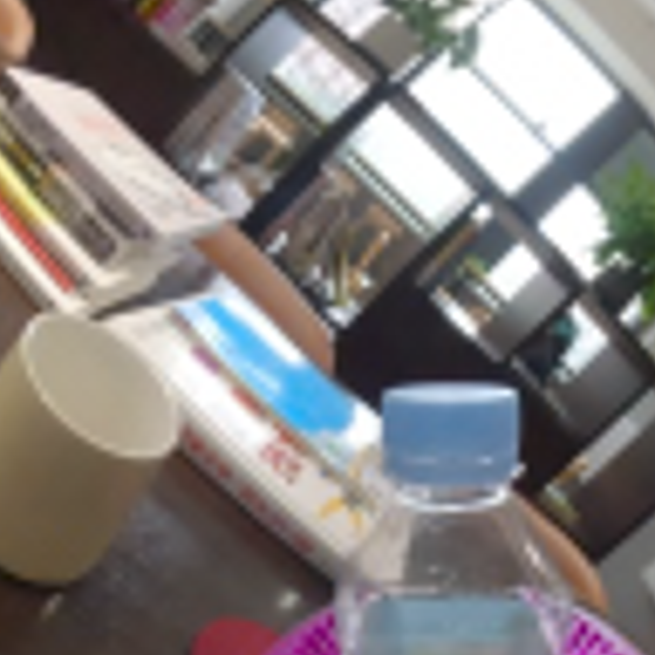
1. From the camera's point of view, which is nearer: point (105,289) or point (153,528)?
point (153,528)
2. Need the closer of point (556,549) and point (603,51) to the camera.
point (556,549)
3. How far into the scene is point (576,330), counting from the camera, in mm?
5071
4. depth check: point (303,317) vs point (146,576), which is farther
point (303,317)
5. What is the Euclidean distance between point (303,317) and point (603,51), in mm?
6144
